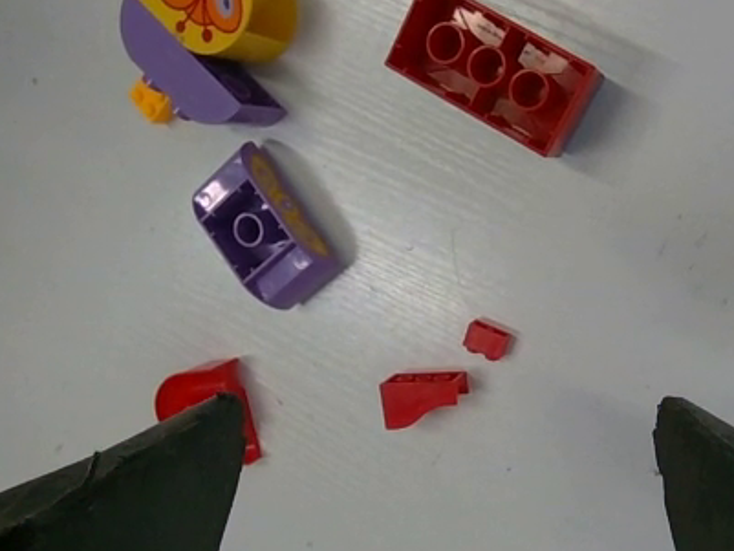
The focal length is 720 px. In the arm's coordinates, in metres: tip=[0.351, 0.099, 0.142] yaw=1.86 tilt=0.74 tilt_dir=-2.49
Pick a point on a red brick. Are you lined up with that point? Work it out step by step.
Red brick: pixel (495, 64)
Spot straight below the gripper: (567, 306)
Offset right in the picture ~ -0.023 m
Offset up in the picture ~ 0.085 m
Picture right, in the arm's axes = (cos(yaw), sin(yaw)) = (cos(1.86), sin(1.86)) = (-0.285, 0.958)
Picture up, in the arm's axes = (-sin(yaw), cos(yaw)) = (-0.958, -0.285)
Move = offset right * picture right + offset up * picture up = -0.023 * (-0.285, 0.958) + 0.085 * (-0.958, -0.285) = (-0.075, -0.046) m
Target = tip + move = (0.351, 0.099) + (-0.075, -0.046) = (0.276, 0.053) m
Distance to move = sqrt((-0.075)**2 + (-0.046)**2) = 0.088 m
Lined up (within 0.02 m)? 0.088 >= 0.02, so no
